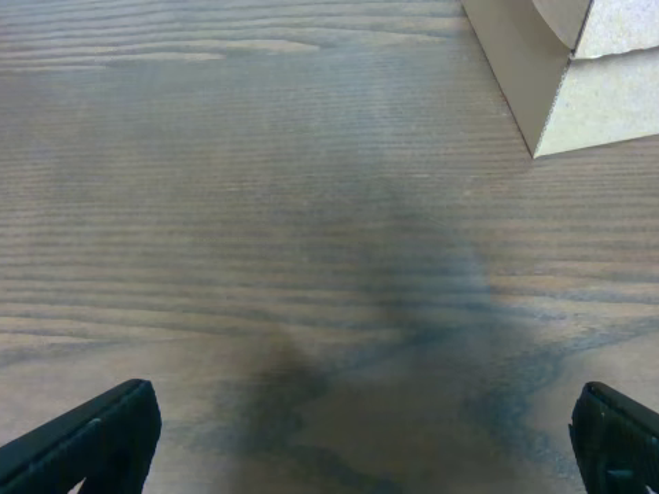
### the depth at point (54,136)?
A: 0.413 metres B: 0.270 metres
B

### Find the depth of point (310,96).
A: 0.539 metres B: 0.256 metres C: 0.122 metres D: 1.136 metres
B

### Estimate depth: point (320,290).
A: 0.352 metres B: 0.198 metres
B

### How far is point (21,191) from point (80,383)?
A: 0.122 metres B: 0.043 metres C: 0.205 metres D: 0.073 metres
A

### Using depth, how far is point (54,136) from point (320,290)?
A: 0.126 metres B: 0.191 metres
B

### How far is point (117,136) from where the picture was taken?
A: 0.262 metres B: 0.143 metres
A

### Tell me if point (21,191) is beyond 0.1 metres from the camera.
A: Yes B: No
A

